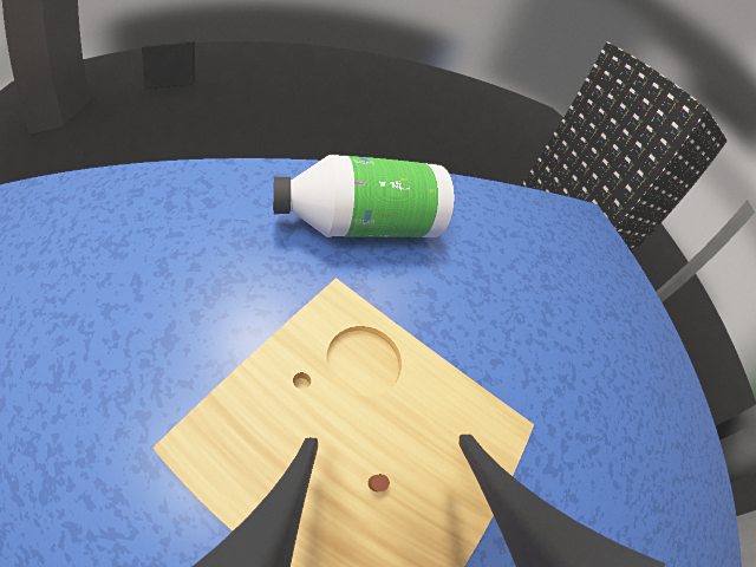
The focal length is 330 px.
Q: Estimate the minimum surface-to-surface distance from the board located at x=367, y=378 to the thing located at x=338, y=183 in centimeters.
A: 3.8
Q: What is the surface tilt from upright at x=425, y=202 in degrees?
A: 36
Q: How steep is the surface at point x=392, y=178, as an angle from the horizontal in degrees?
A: 23
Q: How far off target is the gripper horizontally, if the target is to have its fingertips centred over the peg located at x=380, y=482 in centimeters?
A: 1.8
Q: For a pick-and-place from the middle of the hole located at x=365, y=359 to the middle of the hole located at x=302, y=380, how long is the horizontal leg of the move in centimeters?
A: 4.2
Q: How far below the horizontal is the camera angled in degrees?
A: 51
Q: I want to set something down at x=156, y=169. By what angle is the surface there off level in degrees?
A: 0
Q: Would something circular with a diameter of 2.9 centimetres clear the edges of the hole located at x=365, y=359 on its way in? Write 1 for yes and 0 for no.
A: 1
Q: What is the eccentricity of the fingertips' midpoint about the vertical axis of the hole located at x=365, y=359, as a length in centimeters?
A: 6.0
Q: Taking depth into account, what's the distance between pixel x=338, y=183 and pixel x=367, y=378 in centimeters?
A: 13.7
